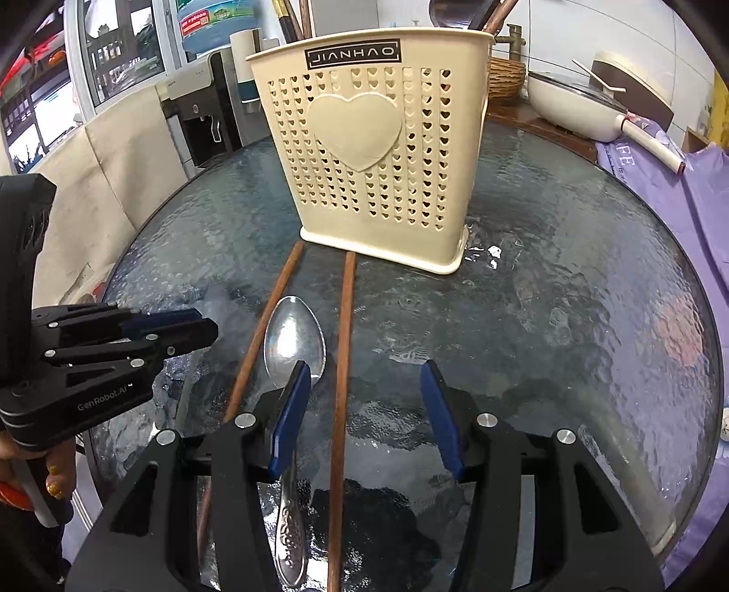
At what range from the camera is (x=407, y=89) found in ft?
0.35

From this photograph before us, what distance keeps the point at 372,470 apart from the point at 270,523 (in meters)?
0.06

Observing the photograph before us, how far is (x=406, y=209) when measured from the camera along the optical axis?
16.7 cm

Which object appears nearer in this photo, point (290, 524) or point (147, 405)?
point (290, 524)

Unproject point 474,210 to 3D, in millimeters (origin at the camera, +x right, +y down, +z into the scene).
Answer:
(105, -79, 244)

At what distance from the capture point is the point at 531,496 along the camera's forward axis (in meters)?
0.10

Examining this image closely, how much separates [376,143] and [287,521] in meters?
0.20

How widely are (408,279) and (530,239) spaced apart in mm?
122

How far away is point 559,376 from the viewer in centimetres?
13.4

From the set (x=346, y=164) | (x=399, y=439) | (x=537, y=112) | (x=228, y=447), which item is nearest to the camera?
(x=228, y=447)

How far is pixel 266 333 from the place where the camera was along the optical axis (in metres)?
0.16

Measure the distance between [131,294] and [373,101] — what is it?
0.28 meters

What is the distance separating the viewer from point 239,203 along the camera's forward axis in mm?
293

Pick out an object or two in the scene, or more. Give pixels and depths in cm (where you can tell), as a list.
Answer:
- round glass table [570,283]
- metal spoon [294,342]: 15.0 cm
- white pot [588,100]
- cream perforated utensil holder [378,150]: 14.1 cm

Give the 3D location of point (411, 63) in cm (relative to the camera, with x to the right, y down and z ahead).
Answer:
(2.2, -10.5, 9.4)

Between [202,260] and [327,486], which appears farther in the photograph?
[202,260]

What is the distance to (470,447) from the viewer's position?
0.07 metres

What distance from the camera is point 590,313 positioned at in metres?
0.16
